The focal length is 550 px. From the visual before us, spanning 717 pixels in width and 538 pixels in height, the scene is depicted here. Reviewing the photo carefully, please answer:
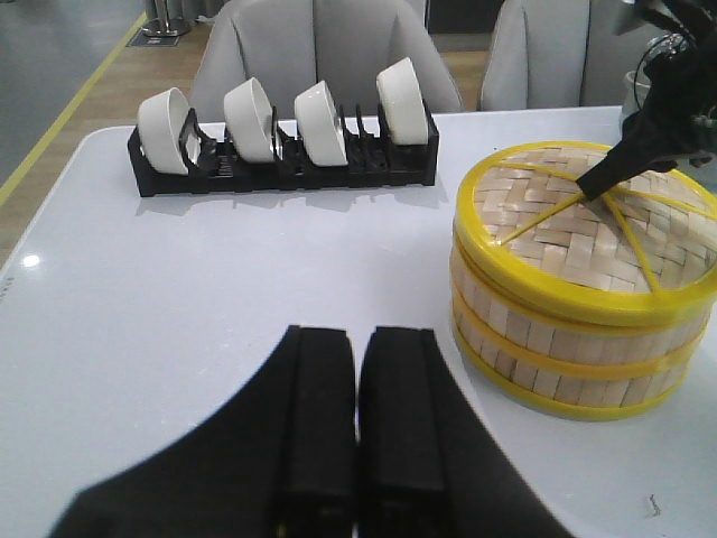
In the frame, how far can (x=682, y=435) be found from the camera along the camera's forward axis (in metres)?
0.45

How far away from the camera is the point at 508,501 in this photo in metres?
0.07

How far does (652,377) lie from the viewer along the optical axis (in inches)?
17.38

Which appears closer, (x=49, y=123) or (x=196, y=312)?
(x=196, y=312)

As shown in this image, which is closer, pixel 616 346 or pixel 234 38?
pixel 616 346

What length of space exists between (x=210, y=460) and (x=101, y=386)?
1.578ft

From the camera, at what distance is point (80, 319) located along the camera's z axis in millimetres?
558

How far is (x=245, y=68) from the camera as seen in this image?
97.8cm

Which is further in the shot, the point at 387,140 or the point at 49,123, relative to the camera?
the point at 49,123

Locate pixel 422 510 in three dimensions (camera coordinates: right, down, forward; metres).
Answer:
(0.008, 0.035, 0.072)

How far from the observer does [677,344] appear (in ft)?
1.39

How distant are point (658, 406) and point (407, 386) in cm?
46.9

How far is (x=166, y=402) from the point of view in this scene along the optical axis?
0.48 meters

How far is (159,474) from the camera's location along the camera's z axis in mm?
69

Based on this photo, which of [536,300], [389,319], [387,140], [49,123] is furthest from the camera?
[49,123]

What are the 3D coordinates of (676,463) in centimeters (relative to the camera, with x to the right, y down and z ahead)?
(24.8, 17.2, 43.4)

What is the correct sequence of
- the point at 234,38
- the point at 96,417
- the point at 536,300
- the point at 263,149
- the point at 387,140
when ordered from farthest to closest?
1. the point at 234,38
2. the point at 387,140
3. the point at 263,149
4. the point at 96,417
5. the point at 536,300

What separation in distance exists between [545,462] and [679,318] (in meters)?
0.15

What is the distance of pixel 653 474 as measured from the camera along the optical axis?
16.82 inches

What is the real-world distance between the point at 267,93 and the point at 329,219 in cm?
41.0

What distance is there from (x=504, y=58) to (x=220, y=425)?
1047 mm

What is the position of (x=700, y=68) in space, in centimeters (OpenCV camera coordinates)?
(21.6, -11.1, 35.1)

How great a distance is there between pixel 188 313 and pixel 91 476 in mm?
179
